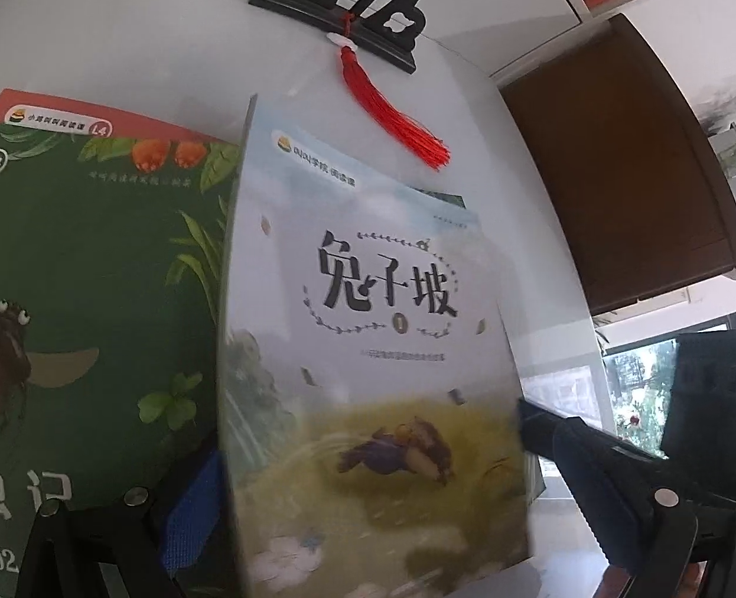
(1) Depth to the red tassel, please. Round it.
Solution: The camera sees the red tassel at a depth of 23 centimeters.
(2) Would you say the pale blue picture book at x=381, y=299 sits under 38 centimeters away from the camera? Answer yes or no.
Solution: yes
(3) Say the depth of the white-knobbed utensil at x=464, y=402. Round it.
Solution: I can't see the white-knobbed utensil here.
